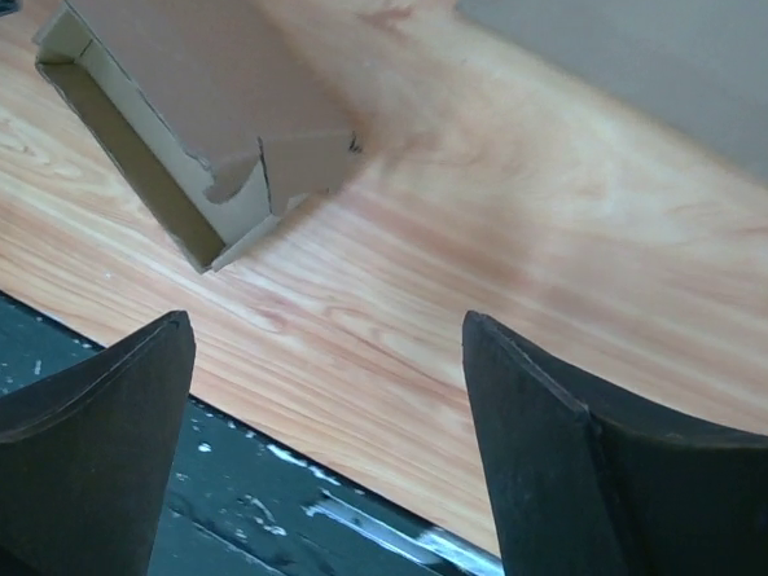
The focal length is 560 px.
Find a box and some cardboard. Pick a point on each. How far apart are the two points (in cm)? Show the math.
Box: pixel (218, 123), depth ≈ 18.4 cm
Cardboard: pixel (728, 39), depth ≈ 20.4 cm
Offset across the image ≈ 18.9 cm
Depth offset = 20.4 − 18.4 = 2.0 cm
Distance = √(offset across the image² + depth offset²) = √(18.9² + 2.0²) = 19.0 cm
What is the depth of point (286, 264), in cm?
26.3
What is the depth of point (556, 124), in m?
0.225
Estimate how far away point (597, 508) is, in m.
0.071
